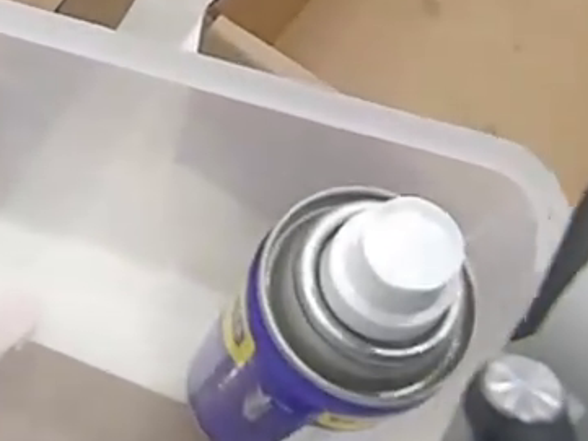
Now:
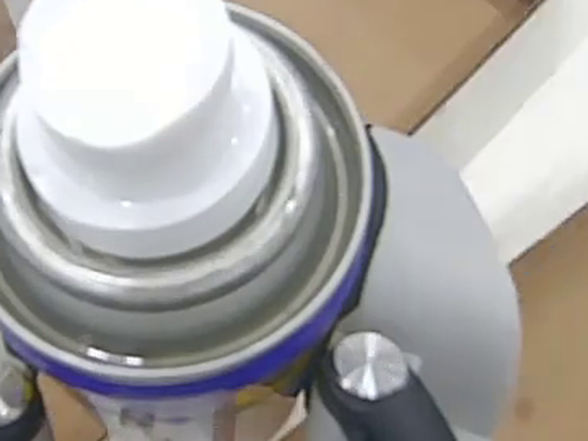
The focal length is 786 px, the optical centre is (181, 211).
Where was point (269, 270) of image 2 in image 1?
moved
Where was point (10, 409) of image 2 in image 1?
on the gripper
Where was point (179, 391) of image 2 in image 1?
moved
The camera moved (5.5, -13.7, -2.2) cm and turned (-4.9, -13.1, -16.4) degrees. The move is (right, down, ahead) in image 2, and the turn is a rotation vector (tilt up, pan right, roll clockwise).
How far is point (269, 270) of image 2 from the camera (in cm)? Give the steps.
In image 1: it moved, so can't triangulate
Depth by eye ≈ 7.7 cm
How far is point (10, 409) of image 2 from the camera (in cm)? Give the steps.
In image 1: it moves with the camera, so can't triangulate
Depth by eye ≈ 8.8 cm
